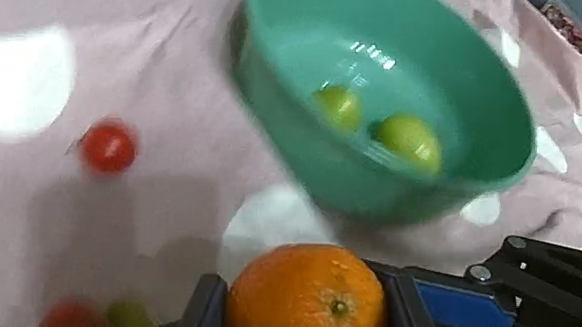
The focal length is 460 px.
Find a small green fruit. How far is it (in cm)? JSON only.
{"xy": [404, 135], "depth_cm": 29.4}
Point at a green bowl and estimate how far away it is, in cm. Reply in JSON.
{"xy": [325, 18], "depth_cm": 33.8}
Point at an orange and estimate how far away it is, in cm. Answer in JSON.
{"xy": [305, 312], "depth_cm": 9.9}
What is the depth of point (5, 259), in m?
0.17
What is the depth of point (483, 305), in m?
0.12
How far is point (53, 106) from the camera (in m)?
0.22
